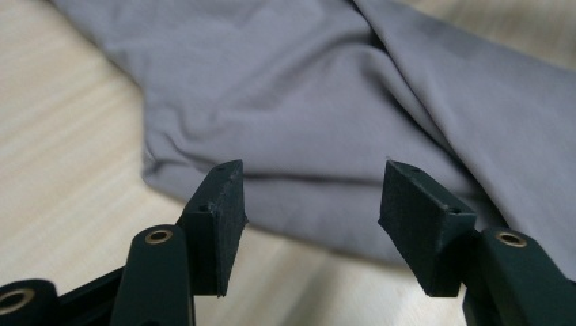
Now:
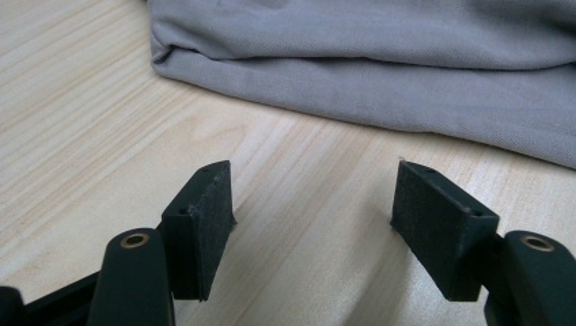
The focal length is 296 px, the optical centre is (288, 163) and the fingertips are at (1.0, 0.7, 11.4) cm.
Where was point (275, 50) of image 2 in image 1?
[264, 172]
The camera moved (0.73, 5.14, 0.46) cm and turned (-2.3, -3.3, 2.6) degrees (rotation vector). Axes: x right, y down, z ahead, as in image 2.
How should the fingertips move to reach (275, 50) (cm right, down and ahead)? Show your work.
Match in image 1: (264, 172)
Lens distortion: small
With the camera's turn undone = (264, 172) rotated by (2.3, 3.3, -2.6) degrees = (281, 161)
Parallax in y = 161 - 50 = 111 px
Pixels from centre = 161 - 163 = -2 px
Depth = (focal length * move down - pixels from centre * move ahead) / parallax = (296 * 5.14 - (-2) * 0.46) / 111 = (1521.44 - (-0.92)) / 111 = 1522.36 / 111 = 13.7 cm
Right of the camera = (x - centre x) * depth / focal length = (275 - 288) * 13.7 / 296 = -0.6 cm
Down from the camera = (y - centre y) * depth / focal length = (50 - 163) * 13.7 / 296 = -5.2 cm
Offset = (right, down, depth) - fingertips = (-0.6, -5.2, 13.7) - (1.0, 0.7, 11.4) = (-1.6, -5.9, 2.3) cm
If I closed now, would that point be between the fingertips? no
